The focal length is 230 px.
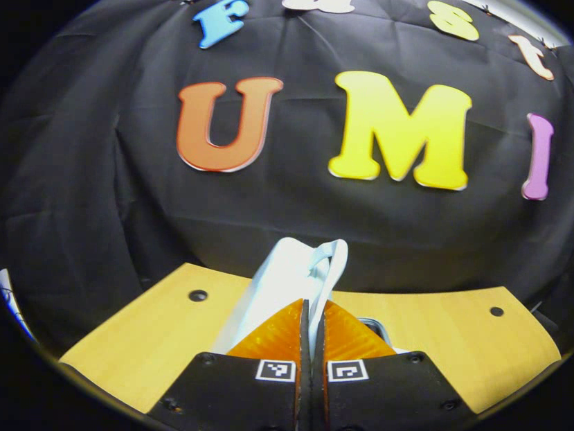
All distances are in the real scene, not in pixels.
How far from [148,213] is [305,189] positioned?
54.4 centimetres

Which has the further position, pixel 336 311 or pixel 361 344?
pixel 336 311

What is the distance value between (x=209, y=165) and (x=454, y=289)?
0.80m

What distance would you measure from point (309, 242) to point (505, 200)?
545 mm

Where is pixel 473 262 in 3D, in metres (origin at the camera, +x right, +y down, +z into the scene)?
(0.506, 0.158, 0.436)

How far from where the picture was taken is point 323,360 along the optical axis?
0.07 m

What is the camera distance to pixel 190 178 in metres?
0.57

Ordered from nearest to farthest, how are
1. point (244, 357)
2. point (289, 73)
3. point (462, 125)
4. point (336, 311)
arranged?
point (244, 357), point (336, 311), point (462, 125), point (289, 73)

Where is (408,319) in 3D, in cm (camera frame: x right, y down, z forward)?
(27.7, 28.7, 41.3)

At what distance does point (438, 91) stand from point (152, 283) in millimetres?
1147

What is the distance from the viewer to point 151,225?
0.66 metres

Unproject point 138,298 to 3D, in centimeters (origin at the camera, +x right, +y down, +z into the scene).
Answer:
(-38.8, 23.9, 43.7)

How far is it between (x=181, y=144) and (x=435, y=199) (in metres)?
0.68

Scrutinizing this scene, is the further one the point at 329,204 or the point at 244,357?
the point at 329,204

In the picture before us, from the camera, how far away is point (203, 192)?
0.57m

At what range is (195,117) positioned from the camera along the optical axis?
53.0 centimetres

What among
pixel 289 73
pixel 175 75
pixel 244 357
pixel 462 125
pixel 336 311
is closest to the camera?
pixel 244 357

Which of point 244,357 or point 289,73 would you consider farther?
point 289,73

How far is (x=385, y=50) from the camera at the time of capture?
35.7cm

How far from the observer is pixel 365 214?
0.47 metres

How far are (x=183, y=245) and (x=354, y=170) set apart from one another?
55.9 centimetres

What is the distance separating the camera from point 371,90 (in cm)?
39.2

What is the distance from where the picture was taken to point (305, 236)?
1.744ft
